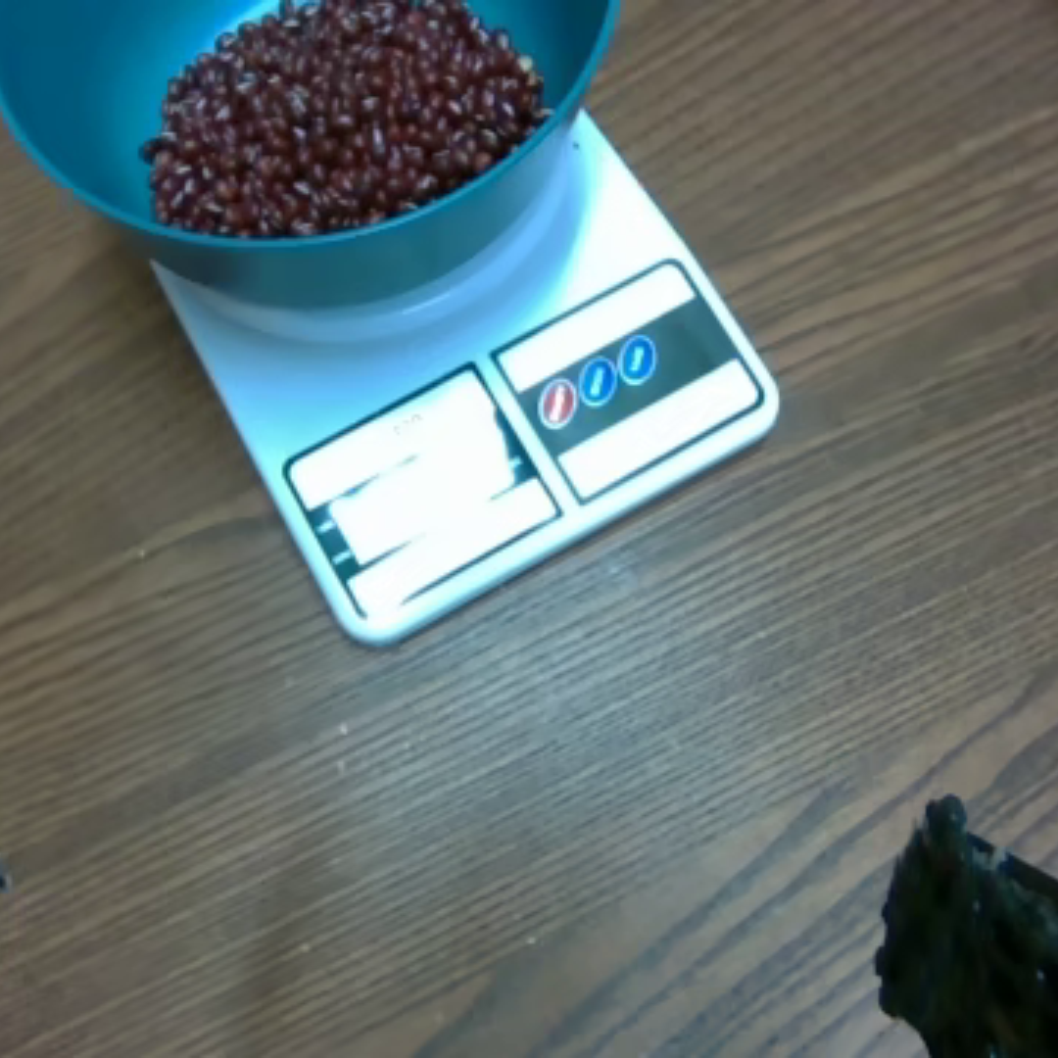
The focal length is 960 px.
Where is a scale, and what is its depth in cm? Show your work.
Pixel: (486, 409)
Opposite edges: (258, 464), (680, 239)
Apparent size = √((680 - 258)² + (464 - 239)²) = 478 px
True size ≈ 15.1 cm
Distance = focal length × true size / apparent size = 960 × 15.1 / 478 = 30.3 cm
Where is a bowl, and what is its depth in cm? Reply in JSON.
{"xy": [86, 57], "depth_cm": 28.1}
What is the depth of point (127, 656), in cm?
29.8
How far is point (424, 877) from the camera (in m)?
0.272
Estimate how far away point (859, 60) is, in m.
0.347
